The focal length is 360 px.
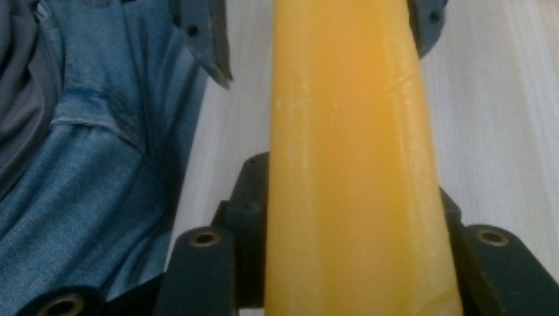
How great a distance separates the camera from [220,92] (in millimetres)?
210

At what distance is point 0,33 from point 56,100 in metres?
0.053

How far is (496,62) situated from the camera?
0.678 feet

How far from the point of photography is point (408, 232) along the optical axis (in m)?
0.062

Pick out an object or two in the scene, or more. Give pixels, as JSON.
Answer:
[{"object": "block", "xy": [351, 124]}]

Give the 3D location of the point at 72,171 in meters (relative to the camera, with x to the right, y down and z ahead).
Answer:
(-0.129, 0.009, 0.226)

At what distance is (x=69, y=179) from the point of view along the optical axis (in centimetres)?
22.5

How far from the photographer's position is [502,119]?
192 mm

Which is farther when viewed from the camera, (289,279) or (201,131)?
(201,131)

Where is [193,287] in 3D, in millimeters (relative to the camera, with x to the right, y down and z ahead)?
(-14, 21, 57)

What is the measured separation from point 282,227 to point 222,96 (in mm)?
156

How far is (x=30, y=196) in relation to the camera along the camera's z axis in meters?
0.218

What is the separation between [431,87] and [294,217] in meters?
0.171

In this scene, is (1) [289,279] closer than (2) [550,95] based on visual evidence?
Yes

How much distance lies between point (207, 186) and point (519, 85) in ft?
0.615

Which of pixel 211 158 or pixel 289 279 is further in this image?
pixel 211 158

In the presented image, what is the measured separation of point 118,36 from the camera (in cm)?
27.8

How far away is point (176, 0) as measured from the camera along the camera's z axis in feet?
0.321
